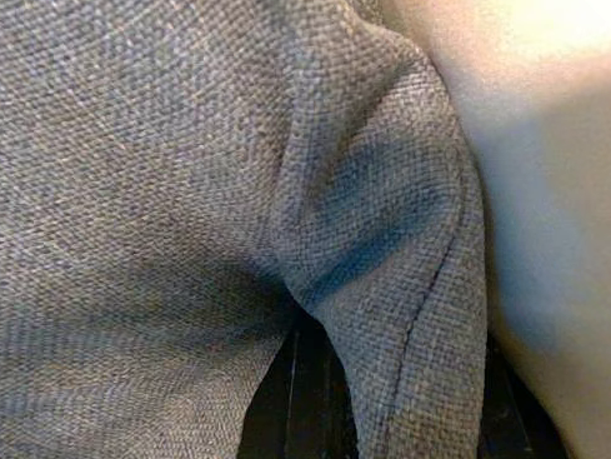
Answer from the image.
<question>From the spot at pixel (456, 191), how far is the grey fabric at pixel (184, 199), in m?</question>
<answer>0.035m</answer>
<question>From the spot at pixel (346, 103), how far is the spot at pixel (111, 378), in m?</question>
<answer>0.055m</answer>
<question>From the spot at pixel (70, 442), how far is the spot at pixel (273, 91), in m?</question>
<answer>0.062m</answer>
